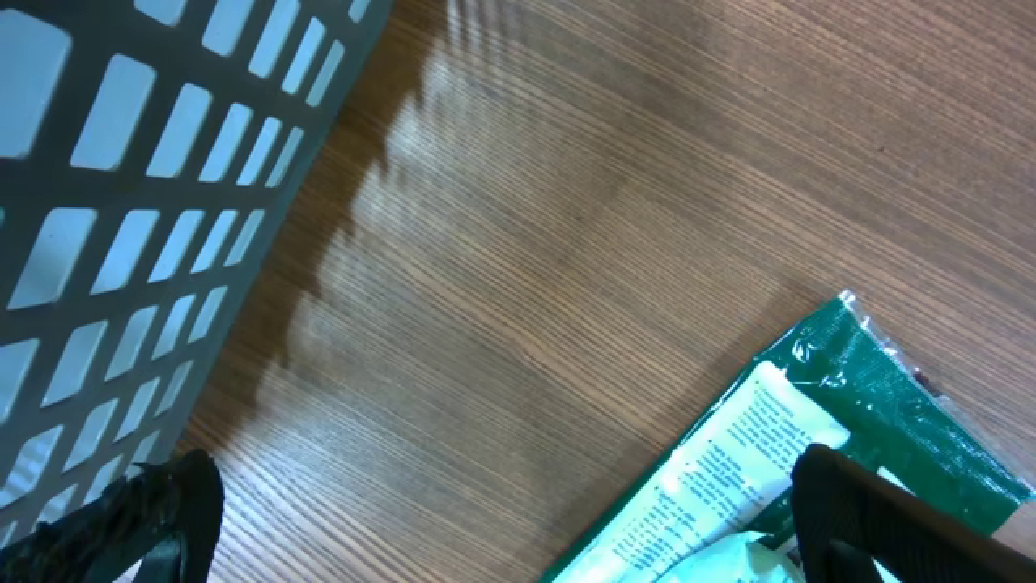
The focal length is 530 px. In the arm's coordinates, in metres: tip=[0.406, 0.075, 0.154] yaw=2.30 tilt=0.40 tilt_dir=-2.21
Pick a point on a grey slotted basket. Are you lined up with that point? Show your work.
Grey slotted basket: pixel (131, 193)
Going straight down, the gripper lands at: (545, 339)
Gap right in the picture ≈ -0.113 m
Gap up in the picture ≈ 0.057 m
Picture right, in the arm's axes = (cos(yaw), sin(yaw)) = (cos(2.30), sin(2.30)) = (-0.666, 0.746)
Picture up, in the arm's axes = (-sin(yaw), cos(yaw)) = (-0.746, -0.666)
Move = gap right × picture right + gap up × picture up = -0.113 × (-0.666, 0.746) + 0.057 × (-0.746, -0.666) = (0.033, -0.122) m
Target = tip + move = (0.406, 0.075) + (0.033, -0.122) = (0.439, -0.047) m
Distance to move = √(0.033² + (-0.122)²) = 0.126 m
Lined up (within 0.02 m)? 0.126 ≥ 0.02, so no
